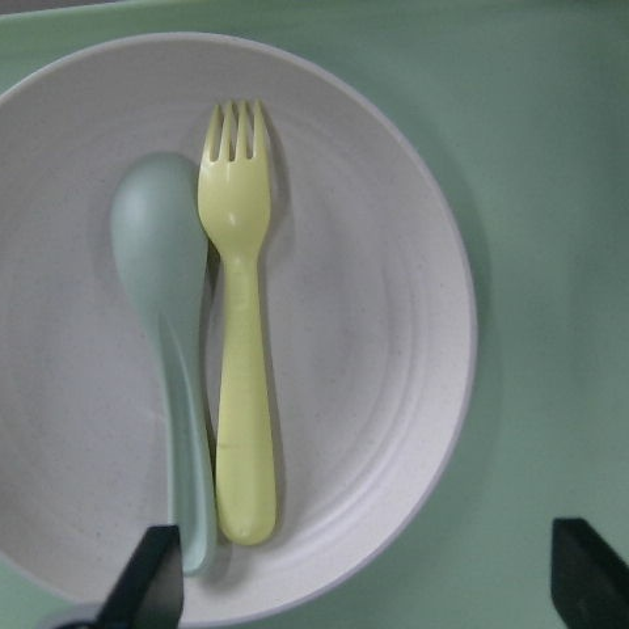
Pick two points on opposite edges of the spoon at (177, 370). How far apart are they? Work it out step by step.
Physical span ≈ 14.8 cm
Opposite edges: (147, 156), (205, 566)
Span in the image = sqrt((205 - 147)^2 + (566 - 156)^2) = 414 px
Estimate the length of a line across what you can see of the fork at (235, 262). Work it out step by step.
Physical span ≈ 15.9 cm
Opposite edges: (232, 102), (241, 544)
Span in the image = sqrt((241 - 232)^2 + (544 - 102)^2) = 442 px
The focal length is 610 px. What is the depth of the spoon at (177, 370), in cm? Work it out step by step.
Depth = focal length * physical span / span in the image = 610 * 14.8 / 414 = 21.8 cm
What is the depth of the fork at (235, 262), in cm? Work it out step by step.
Depth = focal length * physical span / span in the image = 610 * 15.9 / 442 = 21.9 cm
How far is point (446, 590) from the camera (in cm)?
23.0
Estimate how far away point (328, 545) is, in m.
0.216
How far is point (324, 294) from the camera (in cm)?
22.7
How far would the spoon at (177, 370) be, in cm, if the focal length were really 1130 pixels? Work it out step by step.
Depth = focal length * physical span / span in the image = 1130 * 14.8 / 414 = 40.4 cm
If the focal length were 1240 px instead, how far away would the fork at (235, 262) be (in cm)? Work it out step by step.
Depth = focal length * physical span / span in the image = 1240 * 15.9 / 442 = 44.6 cm
